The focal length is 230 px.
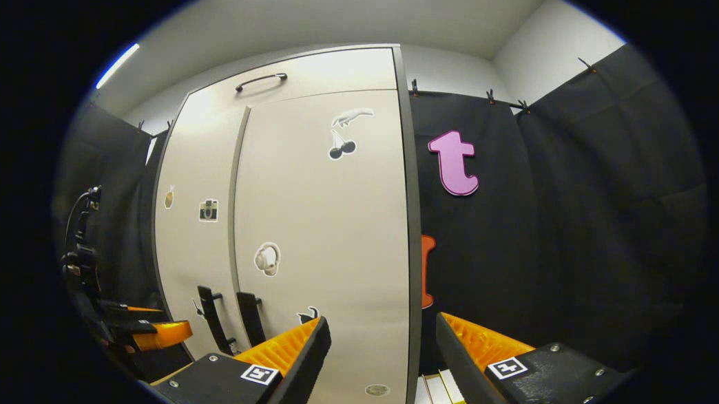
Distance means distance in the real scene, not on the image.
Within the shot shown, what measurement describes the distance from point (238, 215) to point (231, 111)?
0.23 meters

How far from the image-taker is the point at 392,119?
0.985 ft

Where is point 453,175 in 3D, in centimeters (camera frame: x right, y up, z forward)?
(33.5, 11.1, 73.4)

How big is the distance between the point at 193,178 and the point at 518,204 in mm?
972

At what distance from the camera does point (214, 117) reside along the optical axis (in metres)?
0.34

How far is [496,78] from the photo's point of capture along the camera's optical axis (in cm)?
137.8

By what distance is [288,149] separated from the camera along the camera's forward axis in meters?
0.30

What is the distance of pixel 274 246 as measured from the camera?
0.28 metres

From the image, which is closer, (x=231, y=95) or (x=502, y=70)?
(x=231, y=95)

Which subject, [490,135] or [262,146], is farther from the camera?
[490,135]

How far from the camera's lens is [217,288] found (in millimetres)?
266

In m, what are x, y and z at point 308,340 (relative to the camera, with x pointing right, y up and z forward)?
(-0.033, -0.093, 0.105)

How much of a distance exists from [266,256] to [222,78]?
1.704ft

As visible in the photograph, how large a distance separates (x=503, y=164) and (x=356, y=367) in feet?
2.89

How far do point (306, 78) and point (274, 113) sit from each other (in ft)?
0.34

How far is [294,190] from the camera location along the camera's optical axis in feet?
0.94

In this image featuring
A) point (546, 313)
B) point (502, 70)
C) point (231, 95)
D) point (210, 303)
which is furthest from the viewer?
point (502, 70)

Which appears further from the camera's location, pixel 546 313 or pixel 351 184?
pixel 546 313

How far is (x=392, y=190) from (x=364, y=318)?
0.20m

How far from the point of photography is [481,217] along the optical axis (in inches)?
27.37

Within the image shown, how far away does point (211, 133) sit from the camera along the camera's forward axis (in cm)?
32.0

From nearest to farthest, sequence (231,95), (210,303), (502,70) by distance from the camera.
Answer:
(210,303) → (231,95) → (502,70)

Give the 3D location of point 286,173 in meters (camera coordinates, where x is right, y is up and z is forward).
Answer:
(-0.102, 0.045, 0.293)
